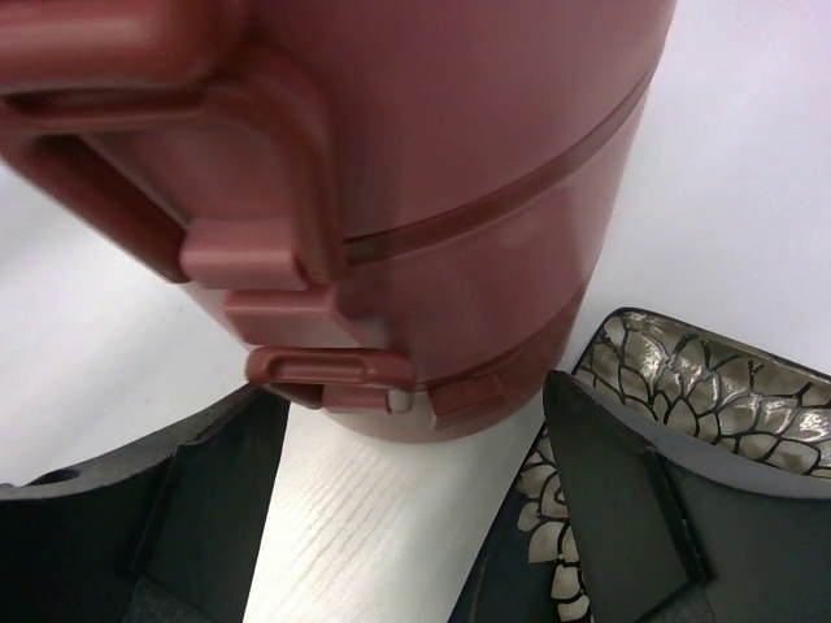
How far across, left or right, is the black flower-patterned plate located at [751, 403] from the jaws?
Right 136 mm
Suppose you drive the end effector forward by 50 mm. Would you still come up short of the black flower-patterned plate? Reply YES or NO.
NO
